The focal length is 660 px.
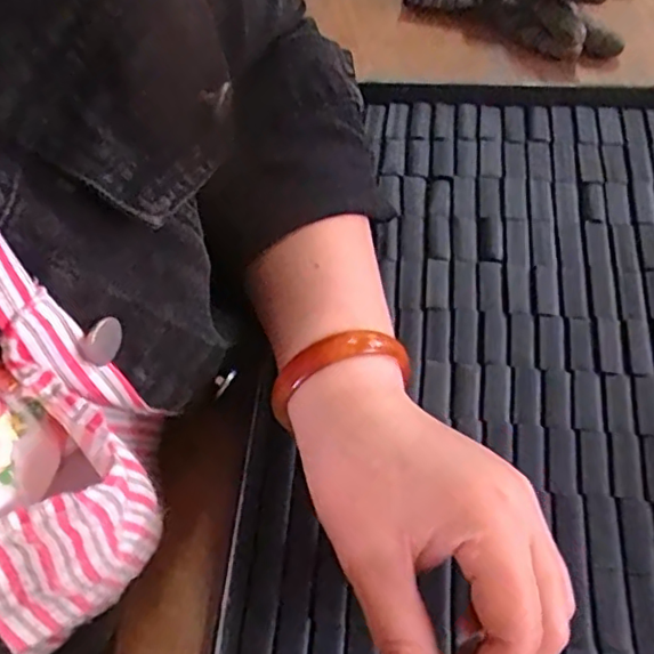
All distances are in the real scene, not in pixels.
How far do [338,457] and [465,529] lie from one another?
0.176 feet

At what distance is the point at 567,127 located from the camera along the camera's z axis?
41.9 centimetres

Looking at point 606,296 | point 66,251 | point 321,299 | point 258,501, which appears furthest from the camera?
point 606,296

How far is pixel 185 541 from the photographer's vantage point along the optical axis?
34.0cm

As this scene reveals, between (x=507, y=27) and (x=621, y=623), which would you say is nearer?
(x=621, y=623)

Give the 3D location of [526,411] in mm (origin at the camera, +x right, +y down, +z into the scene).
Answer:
(101, 42, 332)

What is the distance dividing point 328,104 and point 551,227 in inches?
6.08

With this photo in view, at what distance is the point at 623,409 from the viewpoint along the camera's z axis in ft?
1.074

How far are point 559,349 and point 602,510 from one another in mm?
83

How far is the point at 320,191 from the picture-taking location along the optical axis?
31.0 centimetres

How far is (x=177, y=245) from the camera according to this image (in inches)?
9.62

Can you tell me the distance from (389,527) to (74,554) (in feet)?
0.335

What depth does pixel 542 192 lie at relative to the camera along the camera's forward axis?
1.296 feet

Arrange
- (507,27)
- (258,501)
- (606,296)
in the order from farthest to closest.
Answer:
(507,27)
(606,296)
(258,501)

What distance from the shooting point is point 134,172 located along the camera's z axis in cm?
21.1

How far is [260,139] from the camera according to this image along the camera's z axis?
310 mm

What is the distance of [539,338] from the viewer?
1.152 feet

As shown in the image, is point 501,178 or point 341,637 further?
point 501,178

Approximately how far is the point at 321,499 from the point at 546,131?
29.1cm

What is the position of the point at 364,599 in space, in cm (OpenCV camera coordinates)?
(1.3, 9.4, 23.2)

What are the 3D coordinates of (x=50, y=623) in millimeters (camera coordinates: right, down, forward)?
(-95, 102, 233)
